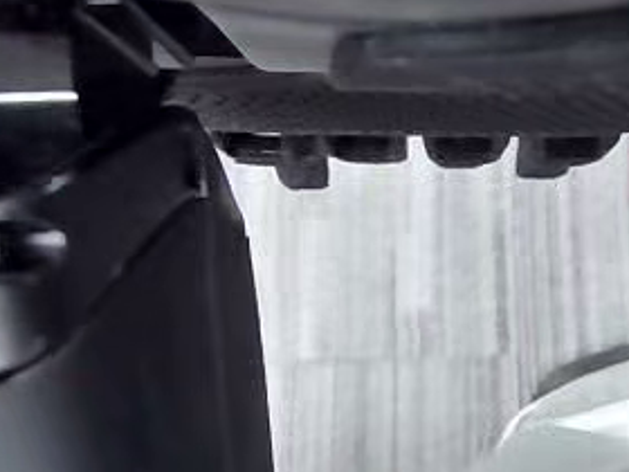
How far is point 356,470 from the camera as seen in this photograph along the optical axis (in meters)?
0.63

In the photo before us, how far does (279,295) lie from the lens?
70.0cm

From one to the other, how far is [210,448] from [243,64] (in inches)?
1.57

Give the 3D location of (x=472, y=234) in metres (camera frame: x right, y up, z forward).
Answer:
(0.149, 0.000, 0.628)

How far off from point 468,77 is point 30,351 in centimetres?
4.2

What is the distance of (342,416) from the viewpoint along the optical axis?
644mm

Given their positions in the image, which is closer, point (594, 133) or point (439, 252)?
point (594, 133)

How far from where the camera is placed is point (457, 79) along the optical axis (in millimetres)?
62

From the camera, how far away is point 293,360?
0.68 metres

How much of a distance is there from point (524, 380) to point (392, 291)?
0.493 ft

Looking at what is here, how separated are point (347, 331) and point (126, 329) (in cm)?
61.7

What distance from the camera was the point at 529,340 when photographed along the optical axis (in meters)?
0.59

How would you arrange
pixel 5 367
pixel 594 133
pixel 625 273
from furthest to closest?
1. pixel 625 273
2. pixel 594 133
3. pixel 5 367

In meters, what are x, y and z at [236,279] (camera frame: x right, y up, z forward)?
(-0.008, -0.005, 0.074)

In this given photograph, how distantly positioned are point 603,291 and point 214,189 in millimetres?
564

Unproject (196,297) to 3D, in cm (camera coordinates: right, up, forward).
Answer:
(-1.1, -0.6, 6.2)

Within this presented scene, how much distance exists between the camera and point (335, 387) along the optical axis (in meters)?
0.65

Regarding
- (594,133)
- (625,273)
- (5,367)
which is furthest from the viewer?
(625,273)

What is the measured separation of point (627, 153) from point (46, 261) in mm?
617

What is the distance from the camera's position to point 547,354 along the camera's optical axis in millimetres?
578

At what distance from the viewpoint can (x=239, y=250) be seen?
0.08m

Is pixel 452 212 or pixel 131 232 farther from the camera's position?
pixel 452 212
